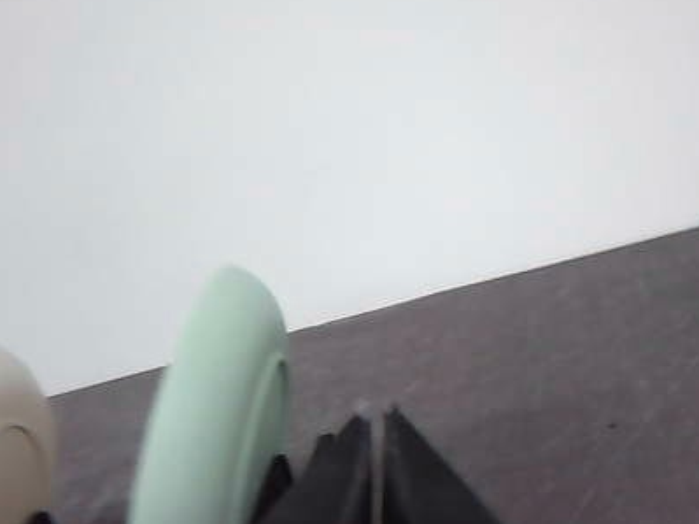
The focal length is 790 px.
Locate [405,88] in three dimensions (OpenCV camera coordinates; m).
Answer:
(0.050, -0.156, 0.707)

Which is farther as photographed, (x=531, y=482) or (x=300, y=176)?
(x=300, y=176)

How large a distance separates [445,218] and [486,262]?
0.190 ft

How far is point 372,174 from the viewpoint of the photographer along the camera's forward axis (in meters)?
0.737

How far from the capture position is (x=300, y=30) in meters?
0.698

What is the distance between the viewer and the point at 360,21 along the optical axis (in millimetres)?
691

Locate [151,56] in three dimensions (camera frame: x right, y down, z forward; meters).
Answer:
(-0.178, -0.185, 0.720)

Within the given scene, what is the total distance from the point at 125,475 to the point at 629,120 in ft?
1.699

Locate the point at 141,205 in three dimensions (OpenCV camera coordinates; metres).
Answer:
(-0.201, -0.054, 0.771)

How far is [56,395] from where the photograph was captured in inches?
33.18

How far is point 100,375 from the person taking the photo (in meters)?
0.834

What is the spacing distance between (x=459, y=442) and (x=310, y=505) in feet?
1.425

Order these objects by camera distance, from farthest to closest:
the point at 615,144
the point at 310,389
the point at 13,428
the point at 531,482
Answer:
the point at 615,144
the point at 310,389
the point at 531,482
the point at 13,428

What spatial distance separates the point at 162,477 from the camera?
11.00 inches

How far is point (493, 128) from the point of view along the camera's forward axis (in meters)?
0.711

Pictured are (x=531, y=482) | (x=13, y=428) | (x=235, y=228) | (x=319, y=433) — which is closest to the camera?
(x=13, y=428)

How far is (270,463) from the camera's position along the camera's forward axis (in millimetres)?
385

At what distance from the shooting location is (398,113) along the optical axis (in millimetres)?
715

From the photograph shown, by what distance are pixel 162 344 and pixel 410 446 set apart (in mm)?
733

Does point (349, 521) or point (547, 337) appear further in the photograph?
point (547, 337)

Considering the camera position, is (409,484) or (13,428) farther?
(13,428)

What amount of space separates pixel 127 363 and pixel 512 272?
0.403 meters

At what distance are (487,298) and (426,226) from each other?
91mm
